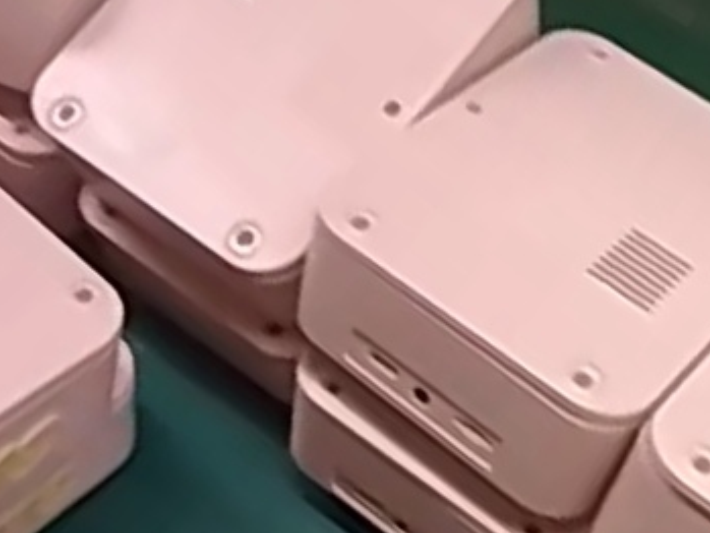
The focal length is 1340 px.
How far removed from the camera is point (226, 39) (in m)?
0.378

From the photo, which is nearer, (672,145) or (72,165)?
(672,145)

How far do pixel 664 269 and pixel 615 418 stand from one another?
0.050 meters

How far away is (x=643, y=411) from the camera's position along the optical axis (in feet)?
0.992

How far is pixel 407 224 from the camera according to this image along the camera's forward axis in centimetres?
33.5

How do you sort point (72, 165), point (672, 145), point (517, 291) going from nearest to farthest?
1. point (517, 291)
2. point (672, 145)
3. point (72, 165)

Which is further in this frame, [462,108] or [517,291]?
[462,108]

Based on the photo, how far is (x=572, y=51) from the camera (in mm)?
394

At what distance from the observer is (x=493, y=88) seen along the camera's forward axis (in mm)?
376

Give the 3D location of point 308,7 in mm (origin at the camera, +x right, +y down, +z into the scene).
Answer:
(-13, -73, 382)

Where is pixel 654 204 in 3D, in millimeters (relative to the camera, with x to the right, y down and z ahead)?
(78, -16, 351)

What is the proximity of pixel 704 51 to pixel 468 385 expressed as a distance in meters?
0.257

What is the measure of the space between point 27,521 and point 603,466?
0.174 meters

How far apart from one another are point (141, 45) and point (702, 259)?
0.166 m

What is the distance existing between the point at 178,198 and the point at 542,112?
0.103 m

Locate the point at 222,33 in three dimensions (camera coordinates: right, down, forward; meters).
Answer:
(-0.037, -0.065, 0.380)

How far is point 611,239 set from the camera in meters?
0.340

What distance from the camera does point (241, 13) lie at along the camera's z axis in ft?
1.257

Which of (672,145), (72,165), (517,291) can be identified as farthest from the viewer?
(72,165)

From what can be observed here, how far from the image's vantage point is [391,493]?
38.1cm

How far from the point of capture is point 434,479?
1.192ft

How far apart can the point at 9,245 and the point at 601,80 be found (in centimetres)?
17.1
